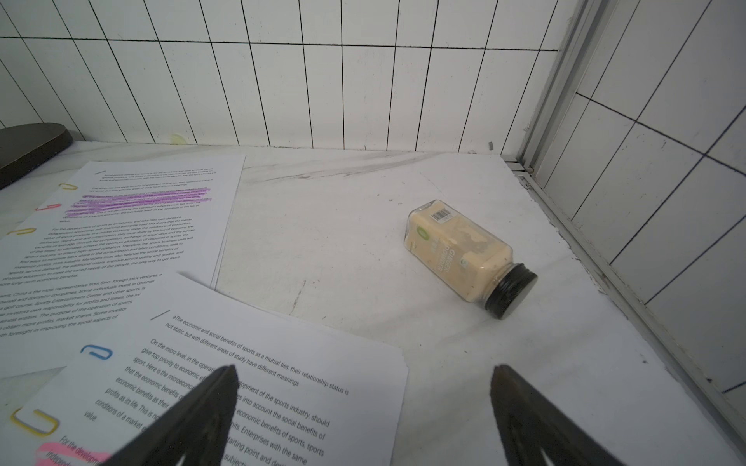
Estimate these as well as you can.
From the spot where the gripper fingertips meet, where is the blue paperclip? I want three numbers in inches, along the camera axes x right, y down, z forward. (-7.5, 1.1, 3.6)
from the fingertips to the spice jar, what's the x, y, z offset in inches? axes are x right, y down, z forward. (3.1, -1.4, 4.2)
